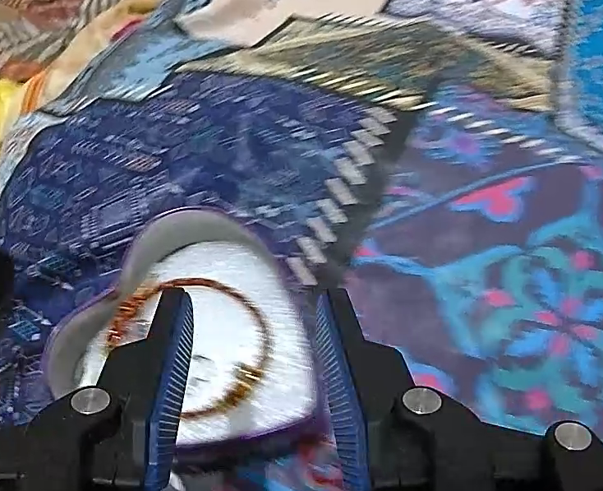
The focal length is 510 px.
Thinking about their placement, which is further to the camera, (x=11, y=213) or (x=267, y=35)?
(x=267, y=35)

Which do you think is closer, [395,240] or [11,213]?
[395,240]

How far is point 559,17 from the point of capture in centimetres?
40.9

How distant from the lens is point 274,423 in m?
0.158

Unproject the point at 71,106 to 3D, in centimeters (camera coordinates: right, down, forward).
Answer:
(-16.9, -10.0, 33.7)

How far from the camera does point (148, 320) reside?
0.188m

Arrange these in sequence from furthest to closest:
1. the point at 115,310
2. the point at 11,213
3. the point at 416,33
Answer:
1. the point at 416,33
2. the point at 11,213
3. the point at 115,310

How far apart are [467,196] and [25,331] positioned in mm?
212

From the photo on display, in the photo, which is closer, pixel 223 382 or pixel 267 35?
pixel 223 382

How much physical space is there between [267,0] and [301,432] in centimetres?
40.0

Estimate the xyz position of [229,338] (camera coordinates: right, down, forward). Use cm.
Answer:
(-2.6, 3.5, 18.5)

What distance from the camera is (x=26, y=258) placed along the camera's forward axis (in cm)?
23.1

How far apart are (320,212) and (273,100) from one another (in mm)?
69

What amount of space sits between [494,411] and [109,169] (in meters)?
0.212

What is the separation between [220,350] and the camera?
18.3 centimetres

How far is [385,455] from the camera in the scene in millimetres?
75

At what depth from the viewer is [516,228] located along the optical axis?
204mm

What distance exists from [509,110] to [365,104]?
0.292 feet

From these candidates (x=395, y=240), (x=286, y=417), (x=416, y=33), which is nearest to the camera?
(x=286, y=417)

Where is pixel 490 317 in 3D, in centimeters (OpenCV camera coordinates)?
(7.4, 3.0, 18.9)

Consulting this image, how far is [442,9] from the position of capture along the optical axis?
0.426 m

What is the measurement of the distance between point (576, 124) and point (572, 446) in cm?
26.6

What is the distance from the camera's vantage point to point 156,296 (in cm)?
19.4
